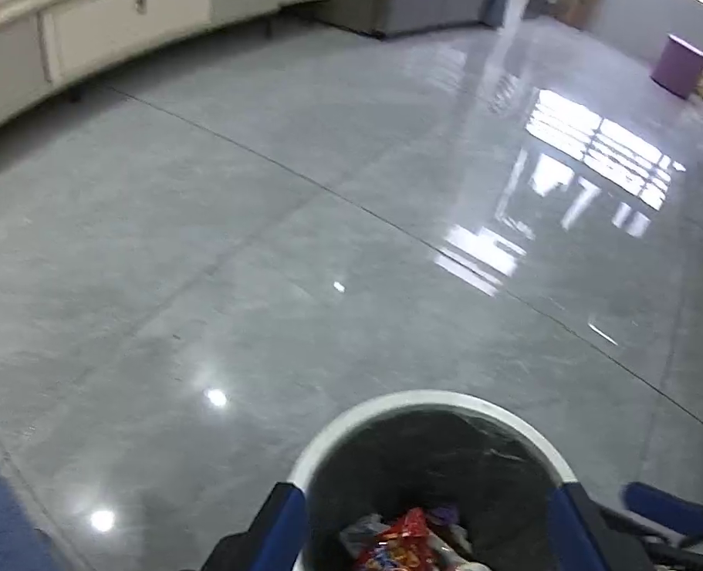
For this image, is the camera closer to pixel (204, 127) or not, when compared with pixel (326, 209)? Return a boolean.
False

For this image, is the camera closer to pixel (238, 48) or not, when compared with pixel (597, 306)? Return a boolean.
False

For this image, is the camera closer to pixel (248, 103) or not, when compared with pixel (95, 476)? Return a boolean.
False

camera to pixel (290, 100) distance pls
132.9 cm

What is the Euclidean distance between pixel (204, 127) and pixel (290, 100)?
28.0 cm

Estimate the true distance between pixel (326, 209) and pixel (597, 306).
59.1 cm

